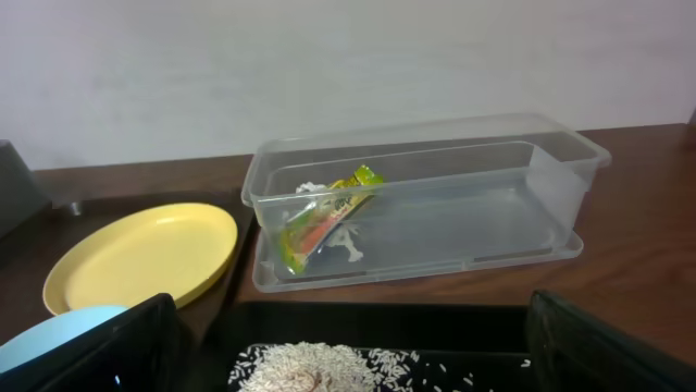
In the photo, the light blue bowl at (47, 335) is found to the left of the gripper.
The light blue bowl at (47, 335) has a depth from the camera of 255 millimetres.
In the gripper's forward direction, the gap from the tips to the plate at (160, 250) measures 263 millimetres.
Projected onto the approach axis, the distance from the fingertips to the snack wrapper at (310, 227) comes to 219 millimetres.
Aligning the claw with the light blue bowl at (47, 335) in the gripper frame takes 218 millimetres left and 129 millimetres down.
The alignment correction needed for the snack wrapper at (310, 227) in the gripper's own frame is 34 millimetres left and 95 millimetres down.
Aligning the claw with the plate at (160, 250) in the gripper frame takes 211 millimetres left and 152 millimetres down.
